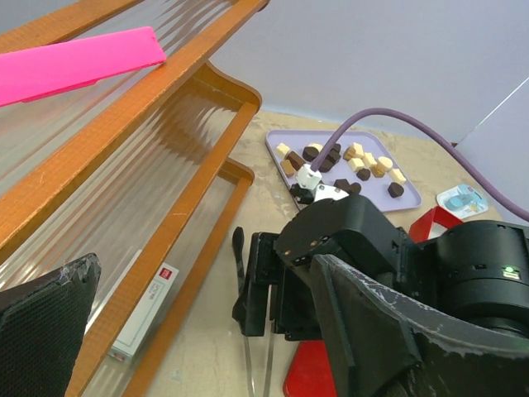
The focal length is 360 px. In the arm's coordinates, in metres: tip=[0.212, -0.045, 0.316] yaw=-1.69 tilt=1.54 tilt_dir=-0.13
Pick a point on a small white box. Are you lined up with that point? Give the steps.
Small white box: pixel (129, 339)
Where the gripper would land, going straight down: below the image
Gap right in the image ≈ -0.025 m
Gap up in the image ≈ 0.051 m
Image right, in the arm's axes = (cos(yaw), sin(yaw)) = (cos(-1.69), sin(-1.69)) = (-0.119, -0.993)
Image up, in the arm's axes = (-sin(yaw), cos(yaw)) = (0.993, -0.119)
Move = gap right * image right + gap up * image up = -0.025 * (-0.119, -0.993) + 0.051 * (0.993, -0.119) = (0.054, 0.019) m
New position = tip + move = (0.212, -0.045) + (0.054, 0.019) = (0.266, -0.026) m
Distance to move = sqrt(0.054^2 + 0.019^2) = 0.057 m
Lined up (within 0.02 m)? 0.057 >= 0.02, so no
